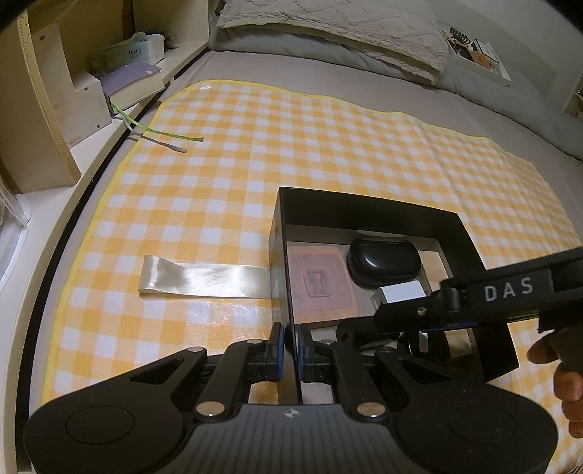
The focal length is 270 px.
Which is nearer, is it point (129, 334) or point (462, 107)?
point (129, 334)

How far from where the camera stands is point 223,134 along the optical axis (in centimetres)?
34.6

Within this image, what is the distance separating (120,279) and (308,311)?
167 mm

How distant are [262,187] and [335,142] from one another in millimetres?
168

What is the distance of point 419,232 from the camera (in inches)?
10.62

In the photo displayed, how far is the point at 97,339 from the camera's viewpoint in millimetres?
175

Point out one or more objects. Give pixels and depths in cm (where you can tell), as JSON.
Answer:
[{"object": "black oval case", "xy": [383, 261], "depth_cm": 24.1}, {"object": "black open box", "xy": [364, 208], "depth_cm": 23.8}, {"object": "clear tape strip", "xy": [204, 279]}, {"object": "pillow", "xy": [346, 26]}, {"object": "white plug adapter", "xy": [400, 293]}]

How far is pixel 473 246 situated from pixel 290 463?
0.264 meters

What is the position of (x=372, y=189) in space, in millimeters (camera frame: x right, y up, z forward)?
(107, 101, 341)

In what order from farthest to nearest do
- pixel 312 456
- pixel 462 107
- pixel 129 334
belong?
1. pixel 462 107
2. pixel 129 334
3. pixel 312 456

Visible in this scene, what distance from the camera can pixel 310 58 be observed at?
0.626m

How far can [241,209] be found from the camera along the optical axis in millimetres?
275

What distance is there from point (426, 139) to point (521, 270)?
48.6cm

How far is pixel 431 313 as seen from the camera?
0.103 m

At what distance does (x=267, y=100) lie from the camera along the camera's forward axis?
1.376 ft

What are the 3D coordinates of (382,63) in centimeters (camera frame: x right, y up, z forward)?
(27.5, 61.7, 62.7)

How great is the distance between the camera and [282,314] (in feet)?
0.543

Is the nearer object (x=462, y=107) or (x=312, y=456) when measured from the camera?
(x=312, y=456)
